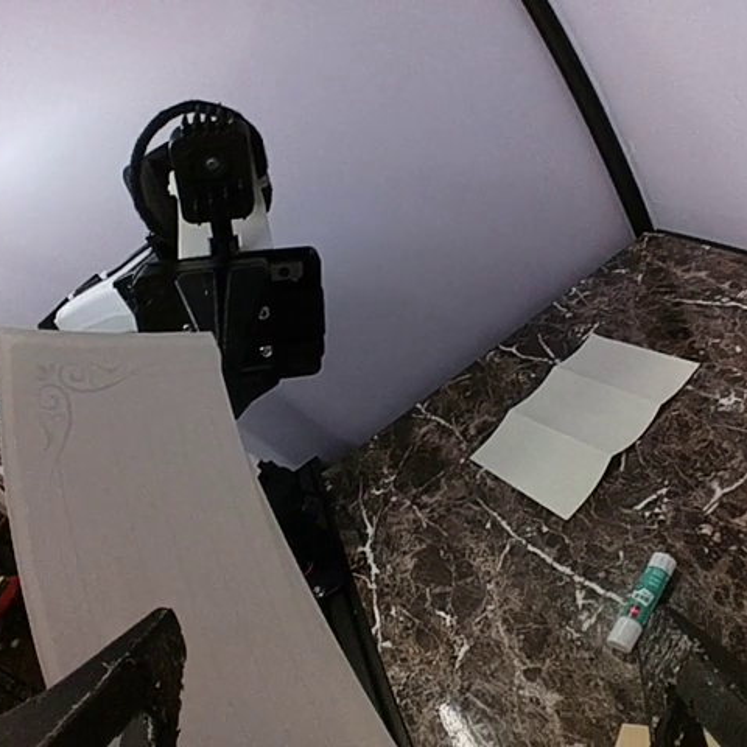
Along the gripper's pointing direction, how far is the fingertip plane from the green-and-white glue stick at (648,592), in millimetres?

About 210mm along the axis.

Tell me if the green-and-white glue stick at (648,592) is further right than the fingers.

yep

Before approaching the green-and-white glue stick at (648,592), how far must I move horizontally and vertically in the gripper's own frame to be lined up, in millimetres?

Move 195mm right and 241mm down.

